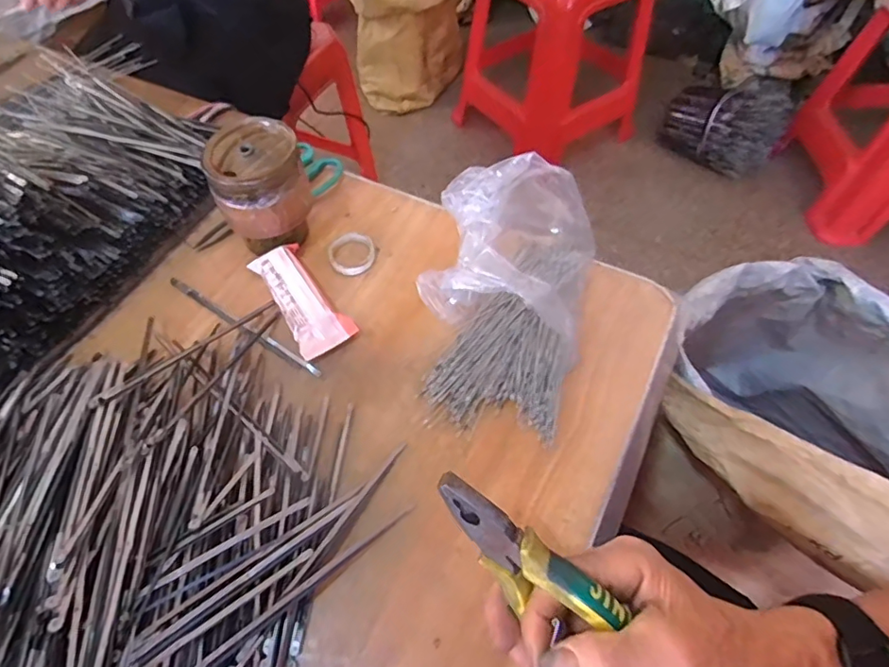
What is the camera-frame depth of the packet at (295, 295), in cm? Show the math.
Edges: (273, 249), (334, 348)
Actual size across the line of sight: about 10.7 cm
Size in the image = sqrt((334 - 273)^2 + (348 - 249)^2) = 116 px
Focal length: about 540 px
Depth = focal length * actual size / size in the image = 540 * 10.7 / 116 = 49.8 cm
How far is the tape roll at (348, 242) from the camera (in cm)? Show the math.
Edges: (327, 254), (377, 254)
Actual size across the line of sight: about 5.0 cm
Size in the image = 377 - 327 = 50 px
Depth = focal length * actual size / size in the image = 540 * 5.0 / 50 = 54.0 cm
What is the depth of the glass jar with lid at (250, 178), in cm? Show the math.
Edges: (239, 121), (277, 247)
Actual size across the line of sight: about 12.6 cm
Size in the image = sqrt((277 - 239)^2 + (247 - 121)^2) = 132 px
Depth = focal length * actual size / size in the image = 540 * 12.6 / 132 = 51.5 cm
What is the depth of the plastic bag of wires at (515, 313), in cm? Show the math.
Edges: (508, 158), (464, 427)
Actual size across the line of sight: about 22.6 cm
Size in the image = sqrt((508 - 464)^2 + (427 - 158)^2) = 273 px
Depth = focal length * actual size / size in the image = 540 * 22.6 / 273 = 44.7 cm
